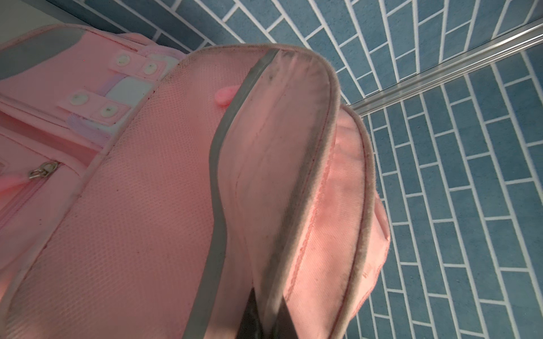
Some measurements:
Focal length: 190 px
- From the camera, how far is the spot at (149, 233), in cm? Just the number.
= 12.7
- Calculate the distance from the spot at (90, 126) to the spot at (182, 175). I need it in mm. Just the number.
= 112
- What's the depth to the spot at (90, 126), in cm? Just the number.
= 17.4
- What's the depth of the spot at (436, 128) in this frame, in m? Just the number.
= 0.465
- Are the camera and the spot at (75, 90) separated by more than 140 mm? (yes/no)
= Yes
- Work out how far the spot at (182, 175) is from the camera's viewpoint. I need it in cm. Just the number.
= 14.3
